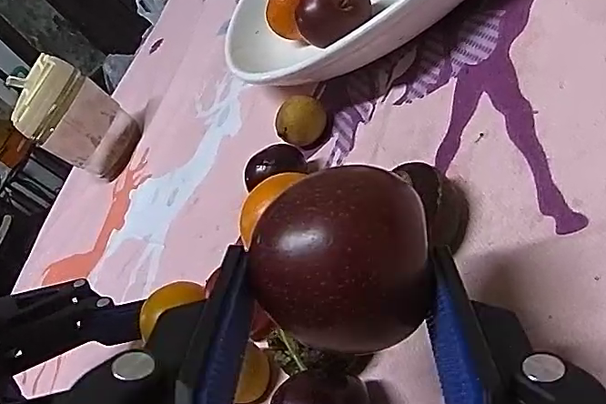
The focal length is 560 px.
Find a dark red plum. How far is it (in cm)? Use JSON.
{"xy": [338, 257], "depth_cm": 10.3}
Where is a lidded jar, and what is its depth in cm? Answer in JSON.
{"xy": [74, 120], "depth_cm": 46.9}
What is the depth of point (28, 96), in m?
0.46
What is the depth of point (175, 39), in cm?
62.2
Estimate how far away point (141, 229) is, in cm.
37.1
